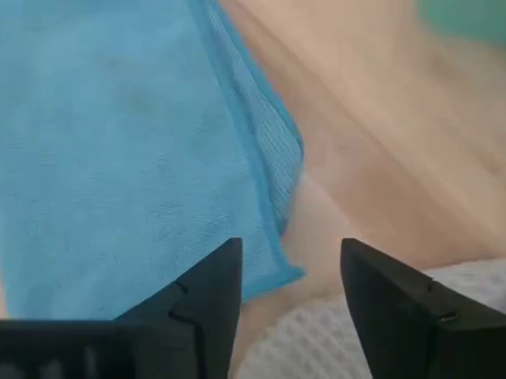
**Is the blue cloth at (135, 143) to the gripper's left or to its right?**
left

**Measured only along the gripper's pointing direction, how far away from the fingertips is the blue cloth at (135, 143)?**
0.077 meters

